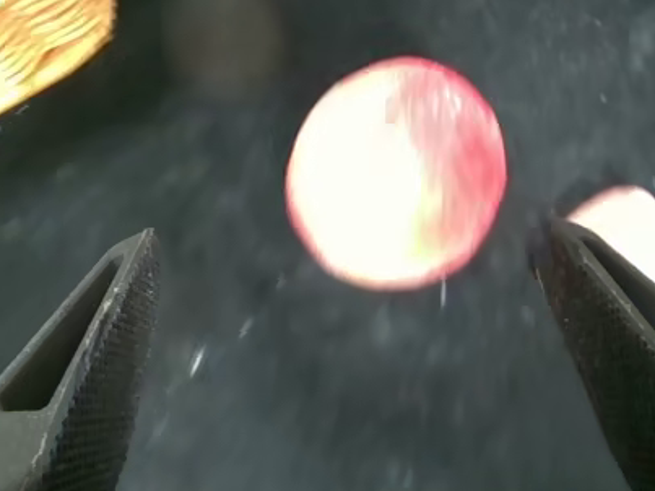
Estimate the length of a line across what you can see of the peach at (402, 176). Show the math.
True size ≈ 6.6 cm
Opposite edges: (301, 126), (491, 221)
Size in pixels = √((491 - 301)² + (221 - 126)²) = 212 px
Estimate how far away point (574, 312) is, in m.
0.107
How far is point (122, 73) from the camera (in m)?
0.187
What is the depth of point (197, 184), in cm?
19.5
